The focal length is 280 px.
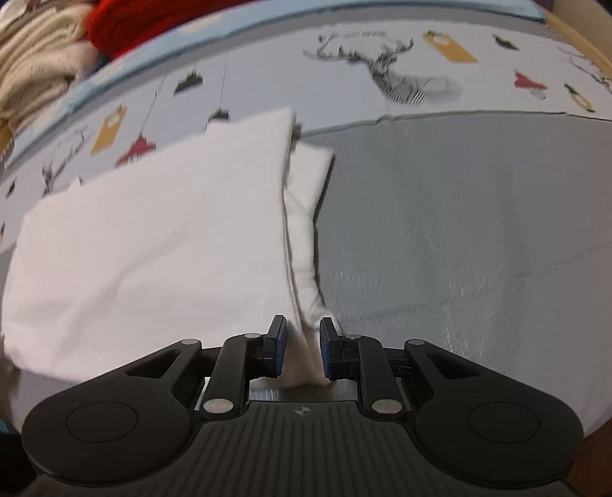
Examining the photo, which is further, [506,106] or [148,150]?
[148,150]

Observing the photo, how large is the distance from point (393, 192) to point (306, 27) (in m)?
0.439

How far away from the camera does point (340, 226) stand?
0.777 feet

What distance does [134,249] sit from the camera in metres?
0.241

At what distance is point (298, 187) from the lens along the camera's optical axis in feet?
0.829

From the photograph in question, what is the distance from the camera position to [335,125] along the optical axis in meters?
0.288

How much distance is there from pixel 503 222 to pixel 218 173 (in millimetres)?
272

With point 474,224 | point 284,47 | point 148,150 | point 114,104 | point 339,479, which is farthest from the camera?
point 114,104

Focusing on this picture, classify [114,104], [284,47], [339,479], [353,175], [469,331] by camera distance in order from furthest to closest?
[114,104] → [284,47] → [353,175] → [469,331] → [339,479]

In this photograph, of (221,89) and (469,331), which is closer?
(469,331)

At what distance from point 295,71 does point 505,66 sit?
1.158 ft

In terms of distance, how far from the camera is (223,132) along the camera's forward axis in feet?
0.954

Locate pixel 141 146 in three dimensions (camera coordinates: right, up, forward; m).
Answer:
(-0.236, 0.161, 0.348)

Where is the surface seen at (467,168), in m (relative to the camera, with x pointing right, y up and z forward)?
(0.161, 0.086, 0.239)

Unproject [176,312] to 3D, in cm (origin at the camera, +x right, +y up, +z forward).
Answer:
(-9.2, -4.1, 19.2)

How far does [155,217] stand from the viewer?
0.838ft

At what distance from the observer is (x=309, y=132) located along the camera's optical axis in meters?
0.290

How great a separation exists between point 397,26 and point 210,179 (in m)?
0.466

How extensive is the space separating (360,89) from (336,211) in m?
0.189

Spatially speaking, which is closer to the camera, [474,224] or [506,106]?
[474,224]

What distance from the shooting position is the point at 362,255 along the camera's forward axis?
0.730ft

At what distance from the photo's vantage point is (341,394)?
159 mm

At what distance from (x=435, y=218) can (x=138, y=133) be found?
42.9 centimetres
